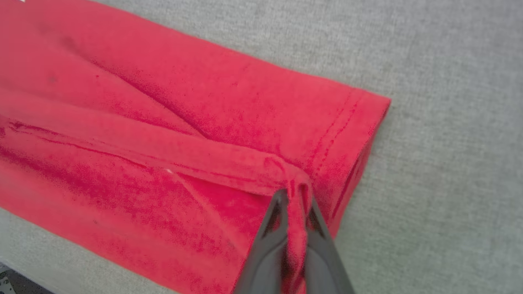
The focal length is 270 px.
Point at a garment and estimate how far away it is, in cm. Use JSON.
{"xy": [132, 145], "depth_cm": 14.3}
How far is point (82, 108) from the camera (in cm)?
14.9
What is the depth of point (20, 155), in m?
0.164
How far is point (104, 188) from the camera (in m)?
0.153
